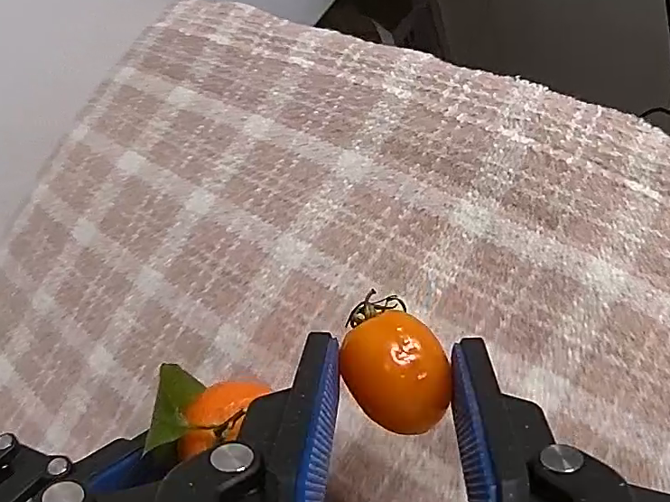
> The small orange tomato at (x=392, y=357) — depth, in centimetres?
Seen from the camera, the small orange tomato at (x=392, y=357) lies at a depth of 13.0 centimetres.
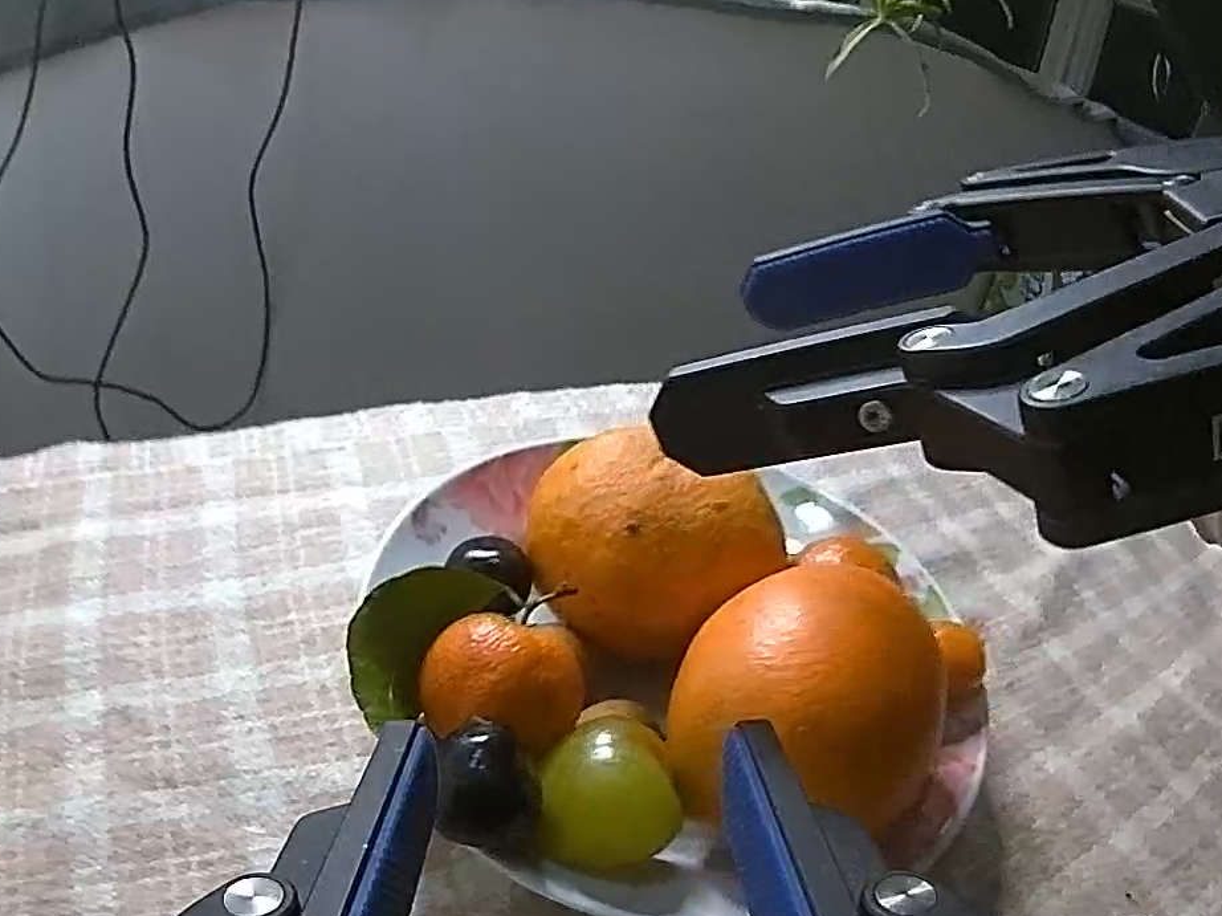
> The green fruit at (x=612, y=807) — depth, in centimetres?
Seen from the camera, the green fruit at (x=612, y=807) lies at a depth of 15.9 centimetres.
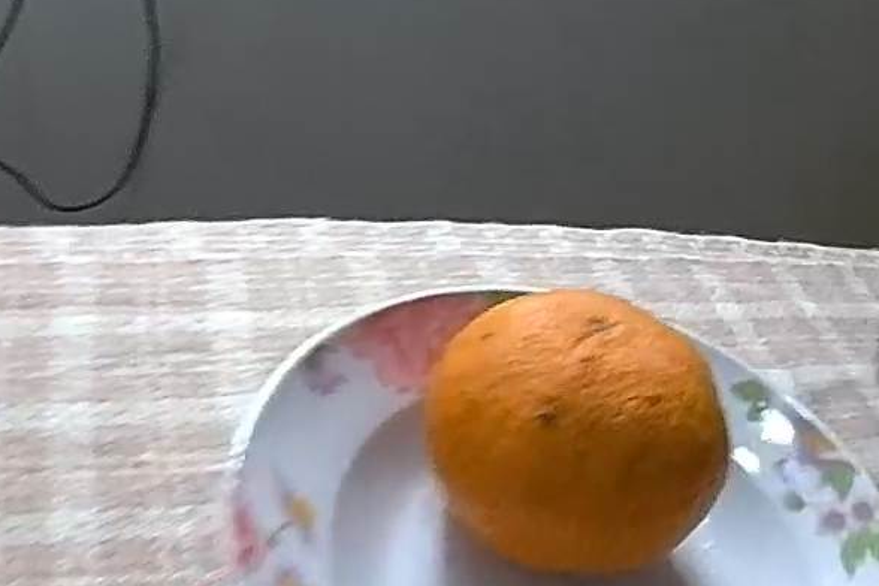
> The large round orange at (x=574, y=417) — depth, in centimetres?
Seen from the camera, the large round orange at (x=574, y=417) lies at a depth of 19.6 centimetres.
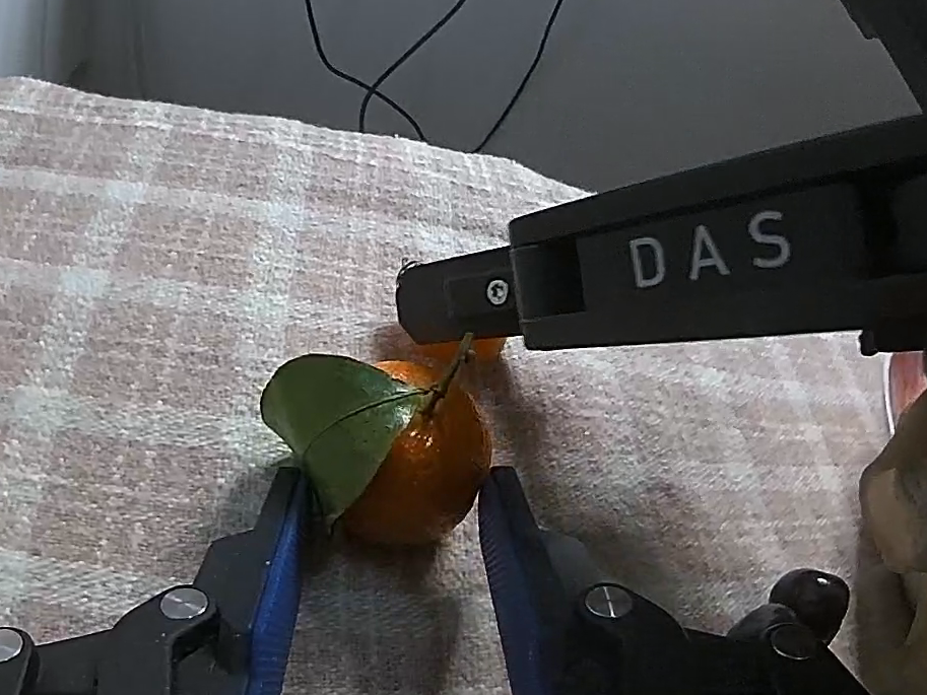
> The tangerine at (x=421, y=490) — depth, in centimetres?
Seen from the camera, the tangerine at (x=421, y=490) lies at a depth of 11.3 centimetres.
